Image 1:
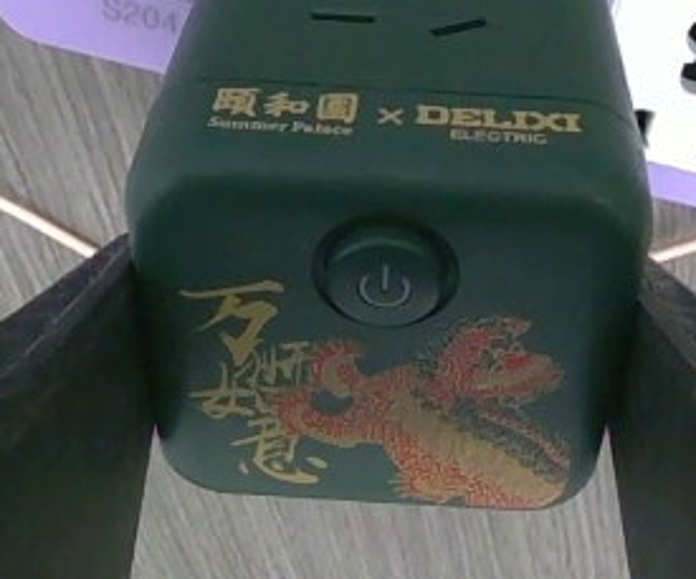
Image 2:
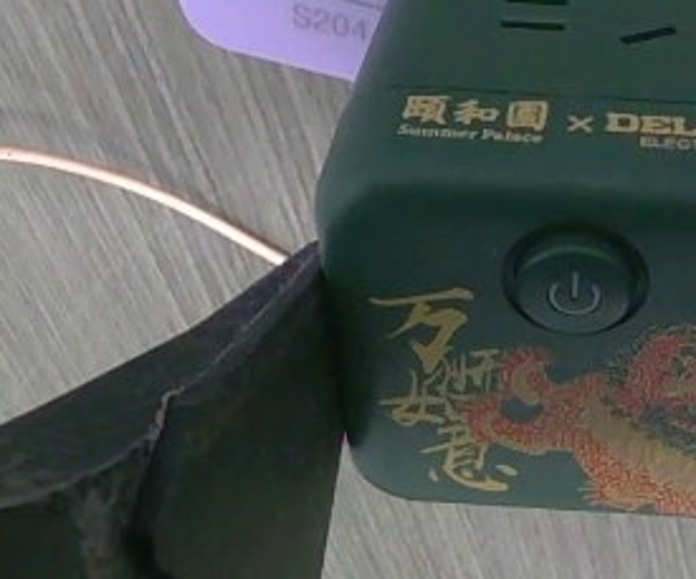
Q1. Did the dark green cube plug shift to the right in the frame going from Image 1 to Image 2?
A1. Yes

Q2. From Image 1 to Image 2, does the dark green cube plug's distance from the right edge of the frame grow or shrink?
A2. Shrink

